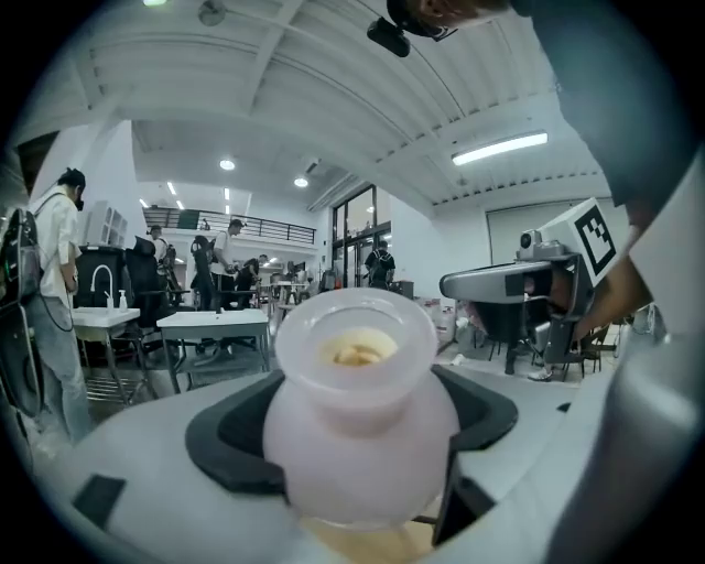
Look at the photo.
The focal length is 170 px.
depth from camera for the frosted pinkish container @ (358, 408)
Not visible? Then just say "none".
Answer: Approx. 0.06 meters
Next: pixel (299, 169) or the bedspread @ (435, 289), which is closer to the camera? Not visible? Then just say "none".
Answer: none
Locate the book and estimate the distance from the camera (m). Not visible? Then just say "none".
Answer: none
